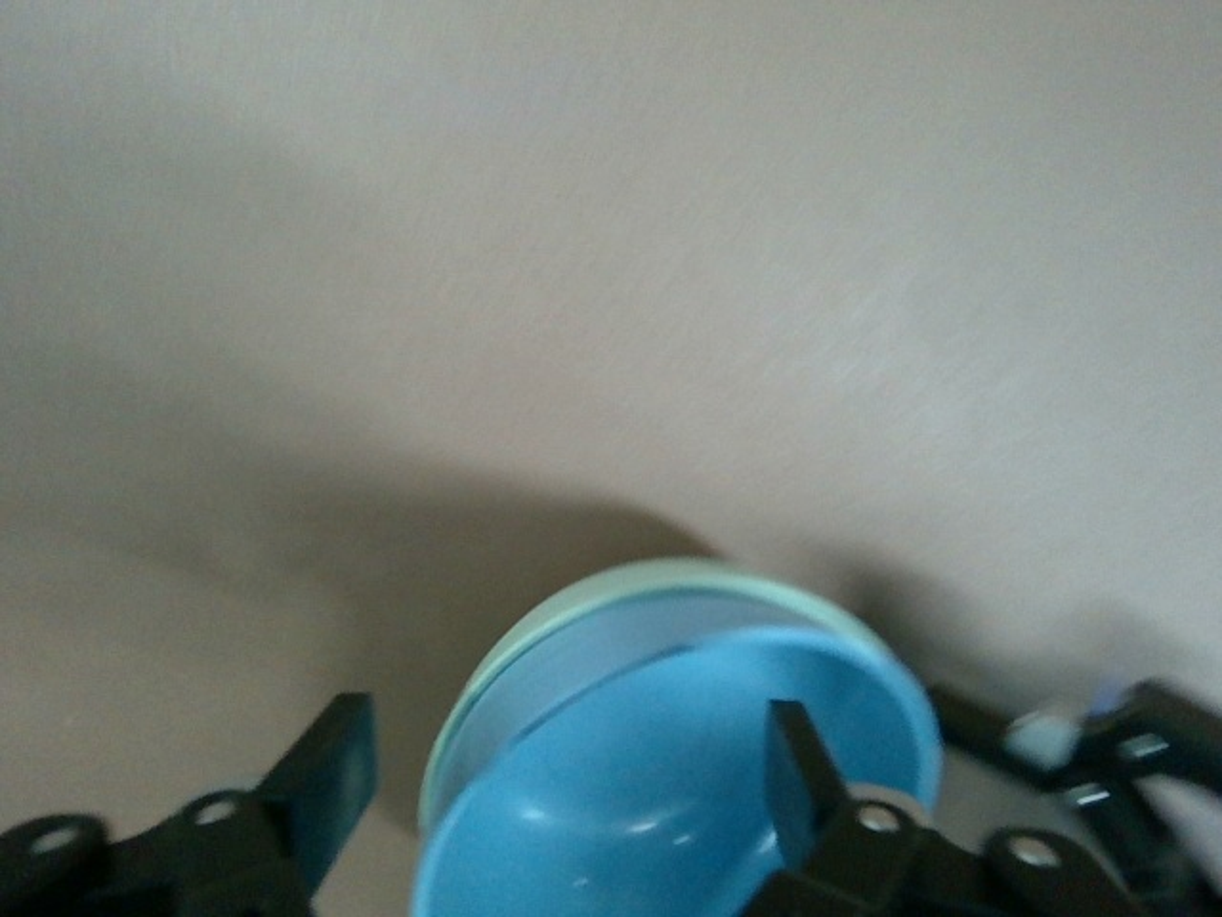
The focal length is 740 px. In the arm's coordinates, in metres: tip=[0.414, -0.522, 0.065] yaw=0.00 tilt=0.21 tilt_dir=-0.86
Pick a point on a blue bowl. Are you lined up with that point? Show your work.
Blue bowl: pixel (669, 805)
Going straight down, the gripper lands at: (552, 611)
Error right in the picture ≈ 0.033 m
Error up in the picture ≈ -0.060 m
Picture right, in the arm's axes = (cos(yaw), sin(yaw)) = (cos(0.00), sin(0.00)) = (1.000, 0.000)
Picture up, in the arm's axes = (-sin(yaw), cos(yaw)) = (0.000, 1.000)
Move = error right · picture right + error up · picture up = 0.033 · (1.000, 0.000) + (-0.060) · (0.000, 1.000) = (0.033, -0.060) m
New position = tip + move = (0.414, -0.522) + (0.033, -0.060) = (0.447, -0.582) m
Distance to move = √(0.033² + (-0.060)²) = 0.068 m
Lined up (within 0.02 m)? 0.068 ≥ 0.02, so no
